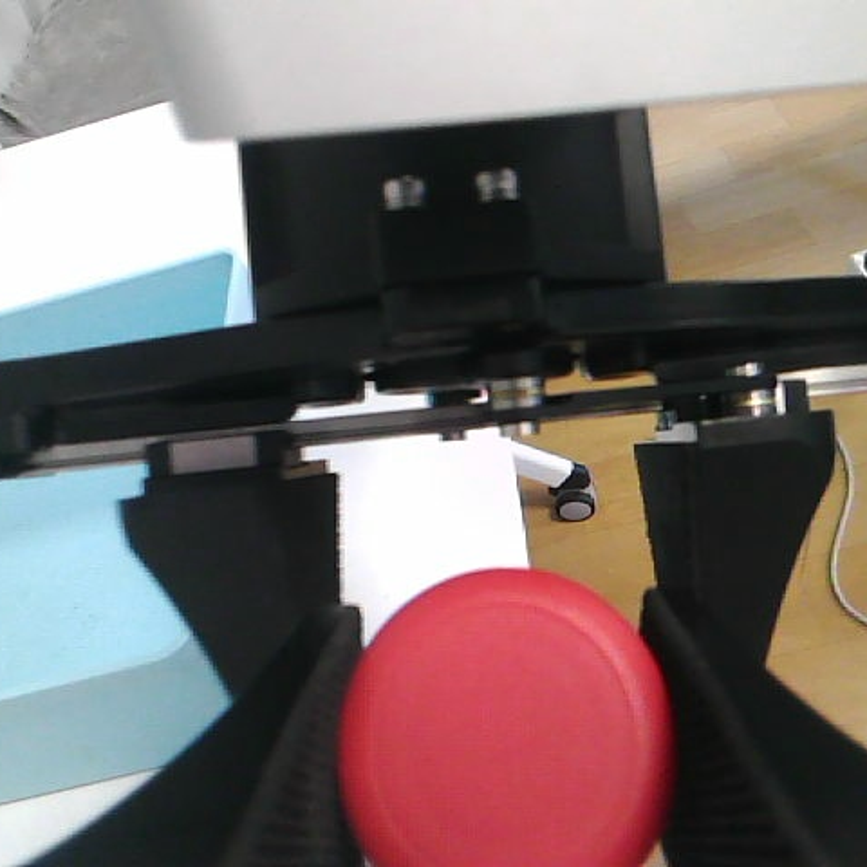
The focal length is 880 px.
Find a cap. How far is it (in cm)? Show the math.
Pixel: (508, 737)
Edges: (342, 717), (669, 717)
Span in the image = 669 - 342 = 327 px
Real span: about 3.3 cm
Depth = focal length * real span / span in the image = 880 * 3.3 / 327 = 8.9 cm
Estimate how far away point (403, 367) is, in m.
0.135
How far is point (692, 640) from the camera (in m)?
0.096
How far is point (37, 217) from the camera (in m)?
0.725
